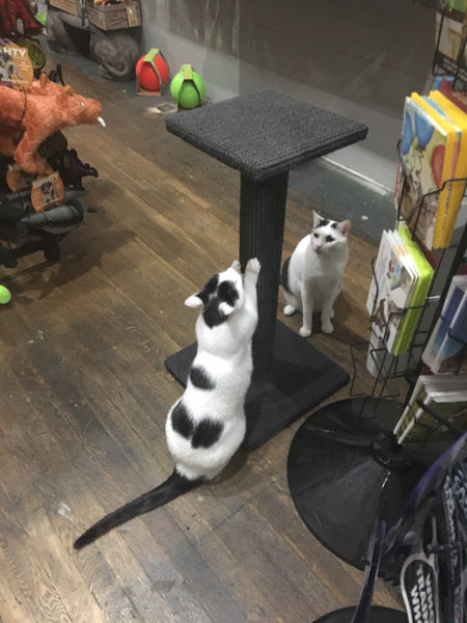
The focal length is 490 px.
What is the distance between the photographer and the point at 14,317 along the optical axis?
201 centimetres

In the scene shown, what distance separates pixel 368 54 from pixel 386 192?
0.70 meters

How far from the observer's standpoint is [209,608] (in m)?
1.23

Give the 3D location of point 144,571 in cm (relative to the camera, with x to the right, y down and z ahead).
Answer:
(-23, 68, 129)

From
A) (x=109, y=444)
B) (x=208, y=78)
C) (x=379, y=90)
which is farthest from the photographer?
(x=208, y=78)

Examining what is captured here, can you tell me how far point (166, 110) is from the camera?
363 cm

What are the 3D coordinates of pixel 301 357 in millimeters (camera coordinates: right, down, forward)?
(247, 168, 1789)

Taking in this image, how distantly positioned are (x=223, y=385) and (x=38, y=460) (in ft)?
2.25

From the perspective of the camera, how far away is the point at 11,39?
2174mm

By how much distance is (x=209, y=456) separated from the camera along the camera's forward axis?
131 centimetres

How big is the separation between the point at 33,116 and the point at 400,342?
155 cm

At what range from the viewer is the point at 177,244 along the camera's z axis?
238 cm

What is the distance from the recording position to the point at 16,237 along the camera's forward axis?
2176 millimetres

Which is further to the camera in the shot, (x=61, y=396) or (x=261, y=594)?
(x=61, y=396)

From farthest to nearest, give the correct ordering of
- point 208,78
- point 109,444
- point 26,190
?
point 208,78 > point 26,190 > point 109,444

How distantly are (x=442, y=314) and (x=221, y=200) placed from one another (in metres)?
1.90

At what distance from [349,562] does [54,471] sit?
0.89 m

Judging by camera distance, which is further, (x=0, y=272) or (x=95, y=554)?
(x=0, y=272)

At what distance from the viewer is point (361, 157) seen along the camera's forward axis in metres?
2.76

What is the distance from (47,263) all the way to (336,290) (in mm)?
1336

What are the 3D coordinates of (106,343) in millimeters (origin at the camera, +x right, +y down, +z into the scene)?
(-492, 123, 1904)

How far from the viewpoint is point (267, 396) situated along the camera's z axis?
1660 mm

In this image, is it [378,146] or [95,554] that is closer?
[95,554]
